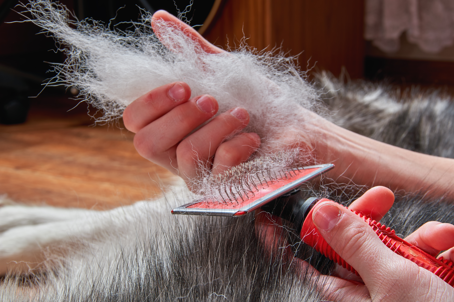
Measured from the camera, the point at (126, 71) is 31 cm away.
In this image, the depth of the point at (262, 102) is roughly 35 cm.
Measured in 3D, the distance from the metal brush plate at (257, 197) to the black plastic brush neck at (291, 207) is 2 cm.
Measured in 3D, the distance from the point at (262, 102) to the point at (31, 231) is 19 cm.
